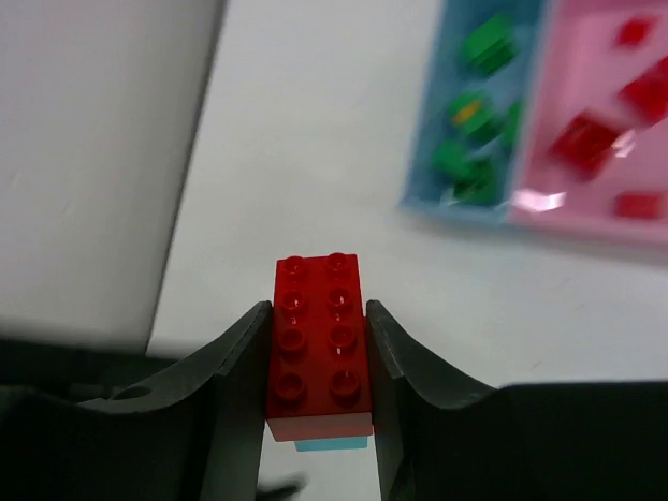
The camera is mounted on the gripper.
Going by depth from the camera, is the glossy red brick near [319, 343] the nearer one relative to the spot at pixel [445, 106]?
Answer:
yes
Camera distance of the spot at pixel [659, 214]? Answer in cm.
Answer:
About 26.0 centimetres.
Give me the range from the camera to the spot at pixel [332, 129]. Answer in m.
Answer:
About 0.426 metres.
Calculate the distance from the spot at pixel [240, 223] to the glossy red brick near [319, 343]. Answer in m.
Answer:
Best guess: 0.379 metres.
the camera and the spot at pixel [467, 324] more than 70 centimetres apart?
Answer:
no
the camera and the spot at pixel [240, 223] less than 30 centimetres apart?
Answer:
no
